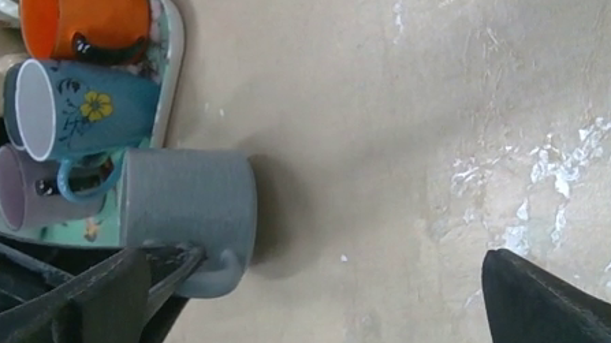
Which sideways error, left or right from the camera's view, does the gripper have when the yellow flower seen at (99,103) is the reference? right
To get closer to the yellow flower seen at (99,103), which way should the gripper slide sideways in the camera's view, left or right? left
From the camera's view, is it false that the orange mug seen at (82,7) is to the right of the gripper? yes
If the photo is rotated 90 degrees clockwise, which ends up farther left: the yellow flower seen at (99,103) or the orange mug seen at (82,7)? the yellow flower
